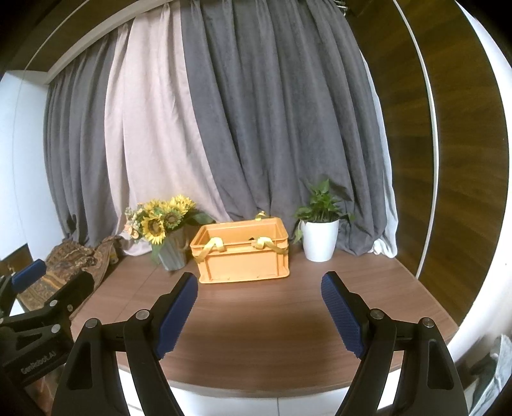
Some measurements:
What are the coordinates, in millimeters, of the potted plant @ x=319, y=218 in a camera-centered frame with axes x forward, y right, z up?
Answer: 644, 203, 6
